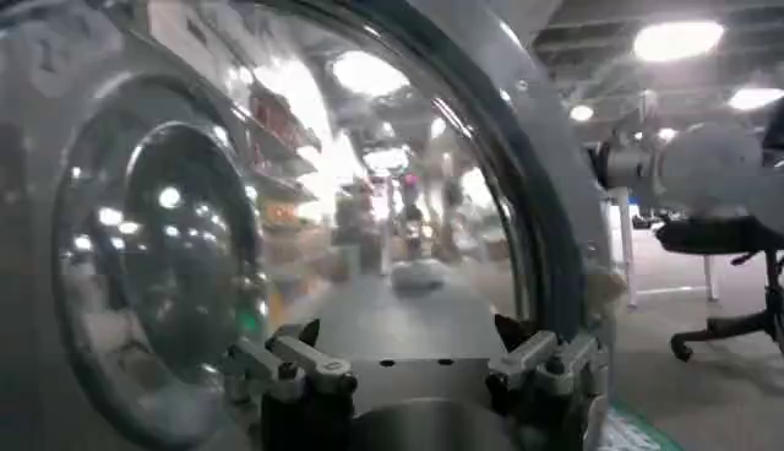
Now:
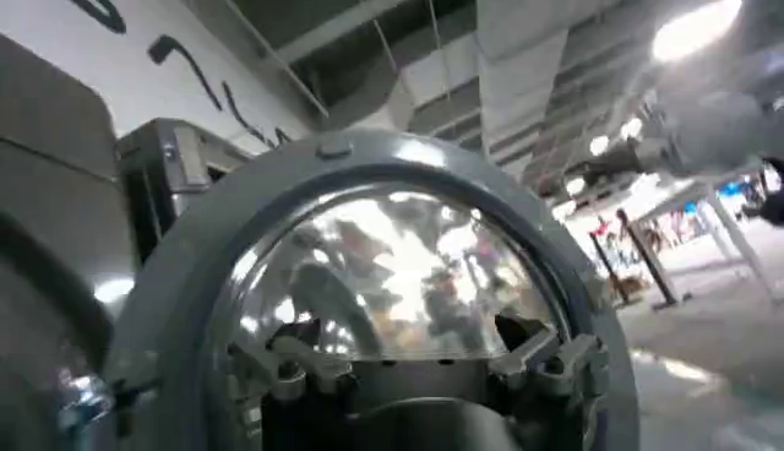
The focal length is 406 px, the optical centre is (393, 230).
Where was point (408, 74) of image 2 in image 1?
out of view
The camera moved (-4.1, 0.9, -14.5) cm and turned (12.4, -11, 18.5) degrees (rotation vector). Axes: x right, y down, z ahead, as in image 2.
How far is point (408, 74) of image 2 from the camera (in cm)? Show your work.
In image 1: out of view, so can't triangulate
Depth by eye: about 556.5 cm
